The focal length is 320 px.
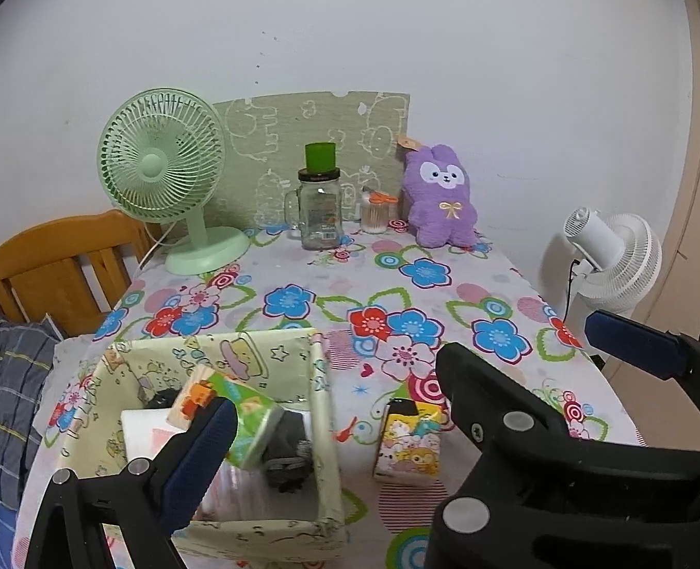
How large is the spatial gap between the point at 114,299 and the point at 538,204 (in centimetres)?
113.1

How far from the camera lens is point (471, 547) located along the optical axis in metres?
0.030

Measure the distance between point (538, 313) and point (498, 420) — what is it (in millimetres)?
418

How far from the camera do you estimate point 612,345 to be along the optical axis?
0.351ft

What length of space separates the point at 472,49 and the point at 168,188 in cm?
62.9

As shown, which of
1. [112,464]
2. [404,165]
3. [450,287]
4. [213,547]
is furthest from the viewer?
[404,165]

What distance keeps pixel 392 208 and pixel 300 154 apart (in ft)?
0.749

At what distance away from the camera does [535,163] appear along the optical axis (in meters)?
0.639

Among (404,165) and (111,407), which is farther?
(404,165)

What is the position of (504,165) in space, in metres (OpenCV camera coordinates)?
(0.355, -0.285, 0.641)

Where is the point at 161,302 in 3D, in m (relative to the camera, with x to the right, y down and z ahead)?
(-0.298, 0.022, 0.439)

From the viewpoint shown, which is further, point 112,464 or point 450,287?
point 450,287

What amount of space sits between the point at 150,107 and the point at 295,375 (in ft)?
1.319

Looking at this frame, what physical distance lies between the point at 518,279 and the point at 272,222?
1.655 ft

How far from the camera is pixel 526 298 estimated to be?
434 mm

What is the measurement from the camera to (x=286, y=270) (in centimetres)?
50.4

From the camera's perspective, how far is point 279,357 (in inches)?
9.37

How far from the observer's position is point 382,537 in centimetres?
17.8

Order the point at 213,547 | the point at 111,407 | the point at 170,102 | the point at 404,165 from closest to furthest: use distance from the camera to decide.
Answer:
1. the point at 213,547
2. the point at 111,407
3. the point at 170,102
4. the point at 404,165

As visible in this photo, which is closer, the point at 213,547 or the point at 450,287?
the point at 213,547

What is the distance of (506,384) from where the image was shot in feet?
0.231

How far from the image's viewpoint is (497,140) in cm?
60.9

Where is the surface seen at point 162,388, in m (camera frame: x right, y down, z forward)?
(-0.173, 0.090, 0.242)
